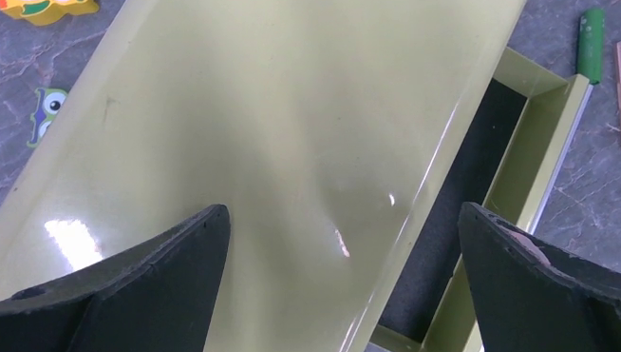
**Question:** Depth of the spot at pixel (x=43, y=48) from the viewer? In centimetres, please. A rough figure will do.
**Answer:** Close to 36 centimetres.

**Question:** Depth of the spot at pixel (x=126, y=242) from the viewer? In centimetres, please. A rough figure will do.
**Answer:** Close to 15 centimetres.

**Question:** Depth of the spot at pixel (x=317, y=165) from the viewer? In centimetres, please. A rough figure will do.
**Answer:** Close to 16 centimetres.

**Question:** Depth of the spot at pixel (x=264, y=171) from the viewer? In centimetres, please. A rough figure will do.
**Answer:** Close to 16 centimetres.

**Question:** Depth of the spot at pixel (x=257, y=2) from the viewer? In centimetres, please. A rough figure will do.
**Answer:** Close to 16 centimetres.

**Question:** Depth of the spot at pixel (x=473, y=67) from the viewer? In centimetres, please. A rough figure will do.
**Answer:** Close to 17 centimetres.

